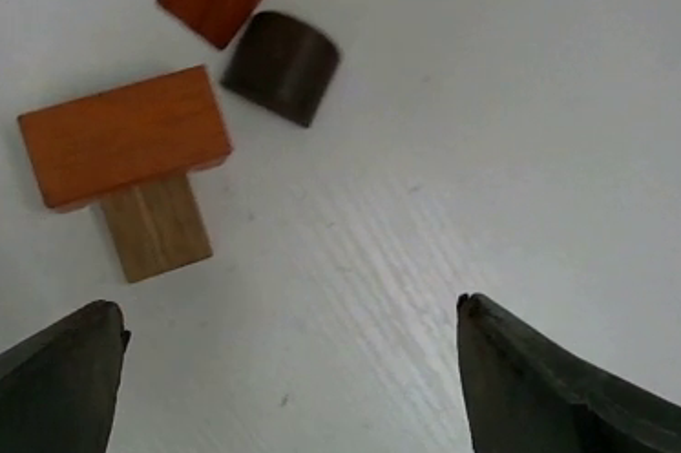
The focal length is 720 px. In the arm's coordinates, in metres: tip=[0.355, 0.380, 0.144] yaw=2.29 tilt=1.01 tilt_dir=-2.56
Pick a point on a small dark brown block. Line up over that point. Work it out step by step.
Small dark brown block: pixel (283, 63)
Going straight down, the gripper lands at: (238, 312)
Gap right in the image ≈ 0.013 m
Gap up in the image ≈ 0.082 m
Image right, in the arm's axes = (cos(yaw), sin(yaw)) = (cos(2.29), sin(2.29)) = (-0.659, 0.752)
Image up, in the arm's axes = (-sin(yaw), cos(yaw)) = (-0.752, -0.659)
Move = gap right × image right + gap up × image up = 0.013 × (-0.659, 0.752) + 0.082 × (-0.752, -0.659) = (-0.070, -0.044) m
Target = tip + move = (0.355, 0.380) + (-0.070, -0.044) = (0.285, 0.336) m
Distance to move = √((-0.070)² + (-0.044)²) = 0.083 m
Lined up already (within 0.02 m)? 0.083 ≥ 0.02, so no
